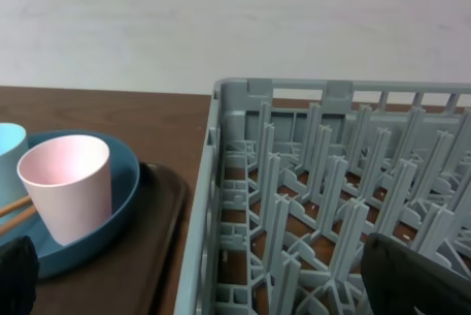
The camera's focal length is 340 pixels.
Forward distance along the approach axis, fingertips to the pinkish-white cup?
Options: 337 mm | 562 mm | 203 mm | 122 mm
203 mm
Please estimate how far the brown tray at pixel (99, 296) lies ahead of the gripper tips along its pointing axis.
Options: 120 mm | 302 mm | 479 mm | 191 mm
120 mm
Estimate how far the brown tray sits to the left or right of the gripper tips.
Options: right: 75 mm | left: 75 mm
left: 75 mm
how much up/down does the arm need to go, in the tool frame, to face the brown tray straight on
Options: up: 155 mm | down: 155 mm
down: 155 mm
I need to line up with the pinkish-white cup. How far sideways?
Options: left: 122 mm | right: 122 mm
left: 122 mm
